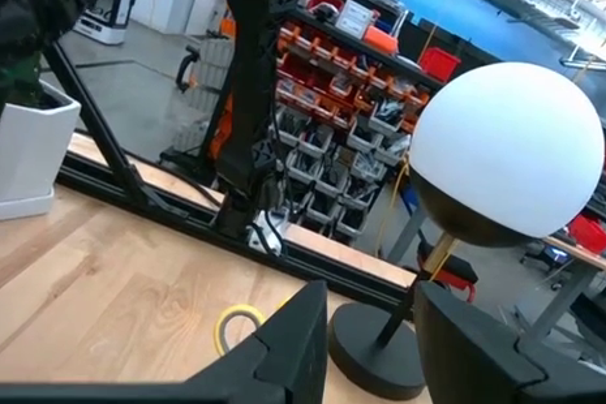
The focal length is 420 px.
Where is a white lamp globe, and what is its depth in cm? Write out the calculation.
Location: (506, 150)
Edges: (506, 63), (506, 245)
Apparent size = 245 - 63 = 182 px
True size: about 18.5 cm
Distance from the camera = focal length * true size / apparent size = 420 * 18.5 / 182 = 42.7 cm
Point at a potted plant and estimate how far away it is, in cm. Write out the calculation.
Location: (14, 196)
Edges: (9, 218), (47, 84)
Apparent size = sqrt((47 - 9)^2 + (218 - 84)^2) = 139 px
True size: about 17.0 cm
Distance from the camera = focal length * true size / apparent size = 420 * 17.0 / 139 = 51.4 cm
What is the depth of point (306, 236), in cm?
78.3
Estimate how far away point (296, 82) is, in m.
2.175
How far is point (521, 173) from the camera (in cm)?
39.6
